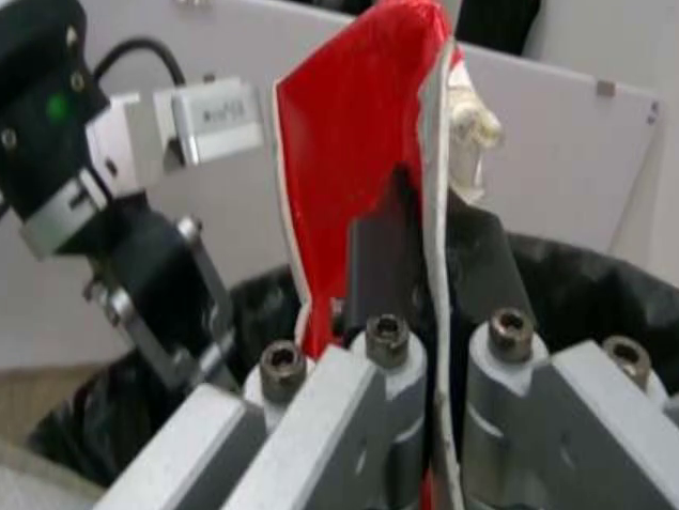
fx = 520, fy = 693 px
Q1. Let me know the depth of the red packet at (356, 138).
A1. About 6.0 inches.

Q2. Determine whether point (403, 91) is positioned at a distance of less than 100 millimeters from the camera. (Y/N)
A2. N.

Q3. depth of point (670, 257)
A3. About 40.6 inches.

